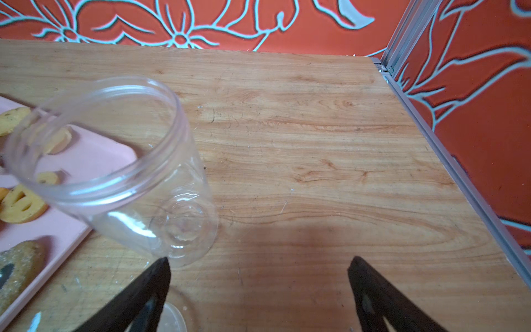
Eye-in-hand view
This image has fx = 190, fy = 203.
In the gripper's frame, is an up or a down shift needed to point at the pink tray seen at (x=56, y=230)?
down
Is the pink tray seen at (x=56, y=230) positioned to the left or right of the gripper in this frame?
left
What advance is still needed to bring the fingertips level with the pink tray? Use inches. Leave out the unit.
2.2
